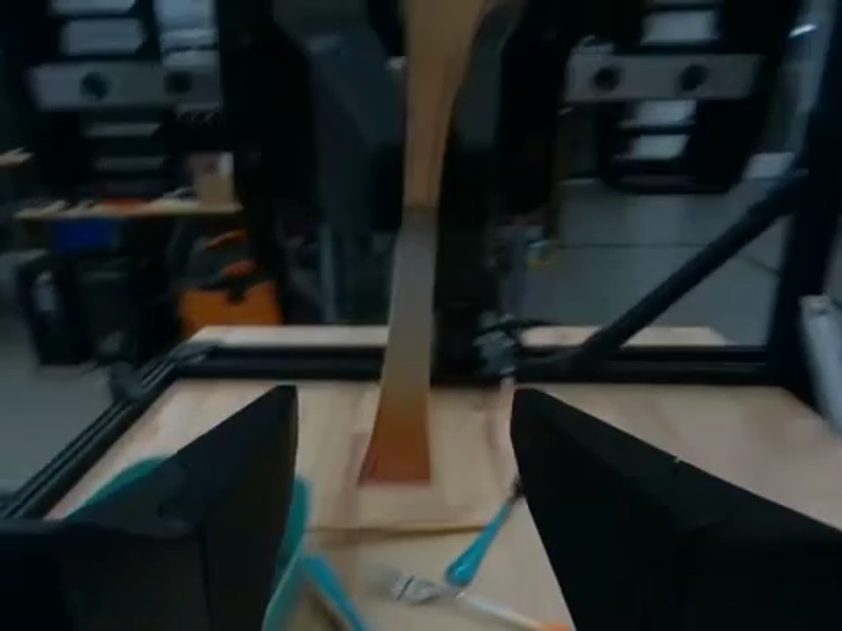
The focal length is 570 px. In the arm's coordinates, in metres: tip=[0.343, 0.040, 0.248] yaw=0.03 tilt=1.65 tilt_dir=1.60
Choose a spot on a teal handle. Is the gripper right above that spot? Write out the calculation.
Teal handle: pixel (462, 570)
Spot straight below the gripper: (415, 420)
Gap right in the picture ≈ 0.050 m
Gap up in the picture ≈ 0.243 m, ignoring height (the point only appears below the landing spot because of the viewpoint)
Picture right, in the arm's axes = (cos(yaw), sin(yaw)) = (cos(0.03), sin(0.03)) = (1.000, 0.030)
Picture up, in the arm's axes = (-sin(yaw), cos(yaw)) = (-0.030, 1.000)
Move = gap right × picture right + gap up × picture up = 0.050 × (1.000, 0.030) + 0.243 × (-0.030, 1.000) = (0.043, 0.244) m
Goal = tip + move = (0.343, 0.040) + (0.043, 0.244) = (0.386, 0.284) m
Distance to move = √(0.043² + 0.244²) = 0.248 m
Lined up (within 0.02 m)? 0.248 ≥ 0.02, so no
